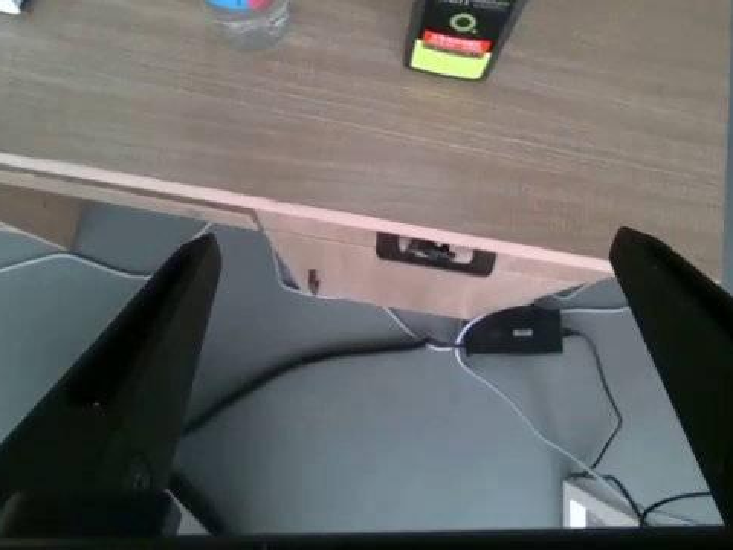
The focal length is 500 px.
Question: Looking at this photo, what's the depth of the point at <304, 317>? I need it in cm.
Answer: About 104.0 centimetres from the camera.

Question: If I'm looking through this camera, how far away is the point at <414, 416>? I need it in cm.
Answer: I'd estimate 104.6 centimetres.

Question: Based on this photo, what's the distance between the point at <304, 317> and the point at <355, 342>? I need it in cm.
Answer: I get 11.9 centimetres.

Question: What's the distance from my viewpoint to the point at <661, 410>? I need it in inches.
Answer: Estimated at 42.6 inches.

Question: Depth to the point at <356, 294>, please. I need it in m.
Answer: I'd estimate 0.906 metres.

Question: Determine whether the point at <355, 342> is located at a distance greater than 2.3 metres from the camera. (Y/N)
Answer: N

